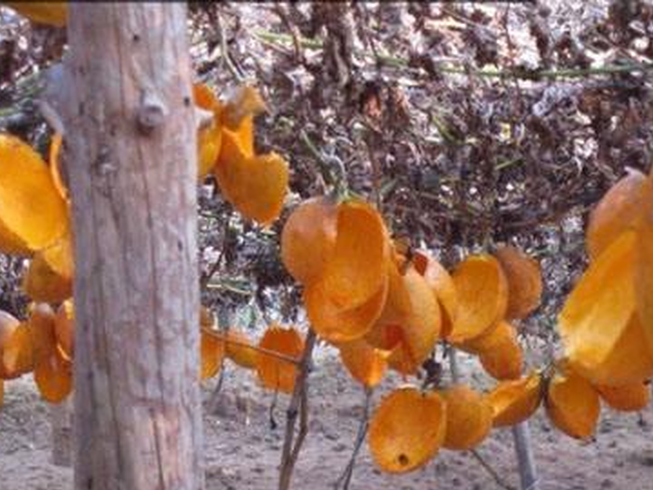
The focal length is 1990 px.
* **range the dried twig near [253, 347] to the orange fruit peel cluster near [240, 156]:** 1.9 feet
* **pixel [445, 418] distance from pixel [2, 438]:** 11.8 feet
* **the dried twig near [253, 347] rearward offset from the orange fruit peel cluster near [240, 156]:** 1.8 feet
* **distance from camera to pixel [363, 88]:** 6.4 feet
* **camera-to-pixel [501, 111] distance:** 7.4 feet
* **measured distance pixel [501, 111] to pixel [363, 88]:** 1.1 feet
* **range to pixel [2, 438]:** 18.9 feet
